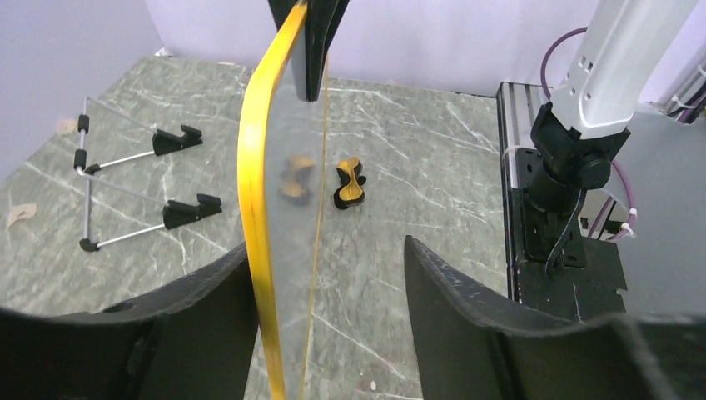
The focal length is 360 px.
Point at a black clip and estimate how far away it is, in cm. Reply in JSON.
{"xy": [167, 143], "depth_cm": 54.5}
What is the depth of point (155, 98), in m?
0.64
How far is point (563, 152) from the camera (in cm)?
38.0
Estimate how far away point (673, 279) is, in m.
0.42
